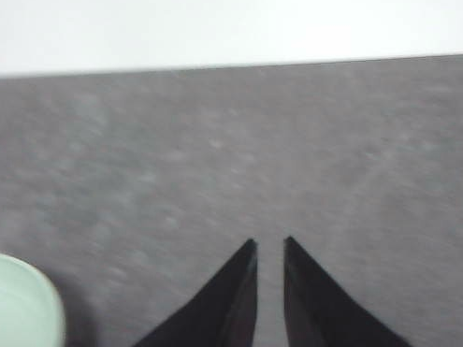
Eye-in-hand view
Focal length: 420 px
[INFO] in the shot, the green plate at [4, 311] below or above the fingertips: below
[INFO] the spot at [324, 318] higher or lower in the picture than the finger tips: lower
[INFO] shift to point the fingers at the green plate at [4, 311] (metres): 0.17 left, then 0.12 down
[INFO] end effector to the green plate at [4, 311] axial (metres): 0.11
